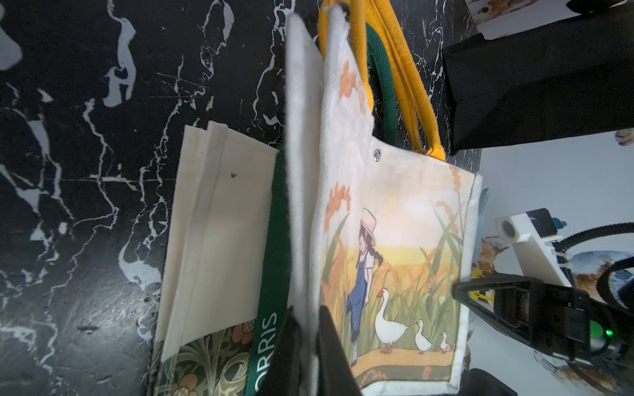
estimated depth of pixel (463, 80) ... 44 cm
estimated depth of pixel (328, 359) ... 7 cm
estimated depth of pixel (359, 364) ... 22 cm
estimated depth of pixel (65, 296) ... 13 cm
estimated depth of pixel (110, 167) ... 14 cm
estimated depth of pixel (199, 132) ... 17 cm
